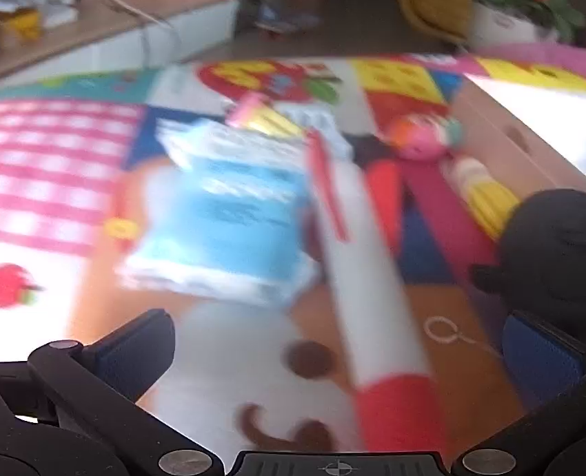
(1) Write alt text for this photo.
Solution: A gripper reaches over a brightly patterned mat scattered with a blue packet, a long white and red object and other small items.
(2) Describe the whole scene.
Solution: A blurry view from above a gripper shows a colourful, cartoon-patterned surface with several items on it. There is a blue and white plastic packet, a long white object with red parts, a dark rounded object at the right and some small colourful things. Part of a plant in a white pot is visible in the background.
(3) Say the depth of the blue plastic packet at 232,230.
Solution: 0.224 m.
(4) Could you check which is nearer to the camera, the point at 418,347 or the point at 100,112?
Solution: The point at 418,347.
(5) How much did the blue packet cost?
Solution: The photo can't show its price.
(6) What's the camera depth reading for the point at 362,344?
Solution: 0.232 m.
